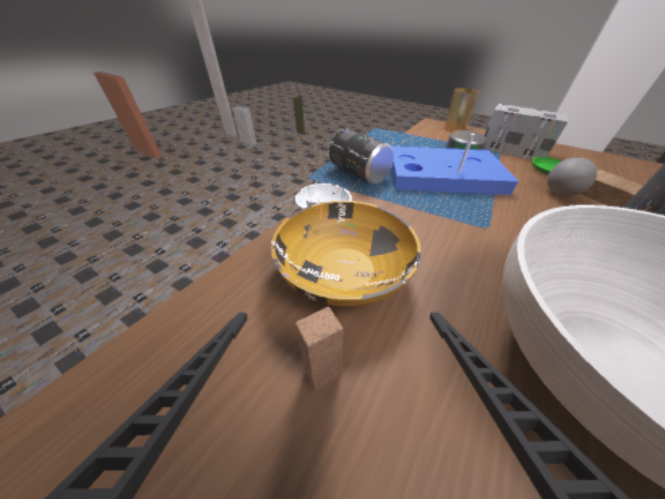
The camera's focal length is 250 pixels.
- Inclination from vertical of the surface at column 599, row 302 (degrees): 61
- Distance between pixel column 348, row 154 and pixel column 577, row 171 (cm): 39.1
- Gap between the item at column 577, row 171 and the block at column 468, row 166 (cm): 6.4
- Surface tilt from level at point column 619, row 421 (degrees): 84
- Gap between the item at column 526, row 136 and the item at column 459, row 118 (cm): 7.0
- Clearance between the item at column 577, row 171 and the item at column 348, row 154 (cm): 28.7
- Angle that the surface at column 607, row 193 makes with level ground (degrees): 89
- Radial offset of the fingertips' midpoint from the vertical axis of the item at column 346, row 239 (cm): 14.1
